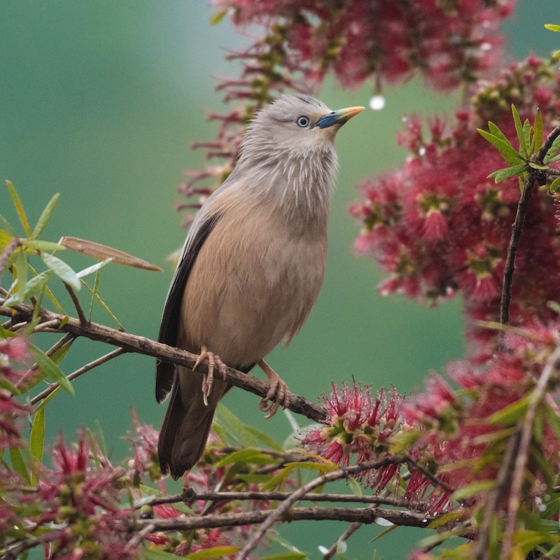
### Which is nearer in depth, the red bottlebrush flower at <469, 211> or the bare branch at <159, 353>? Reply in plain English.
The bare branch is closer.

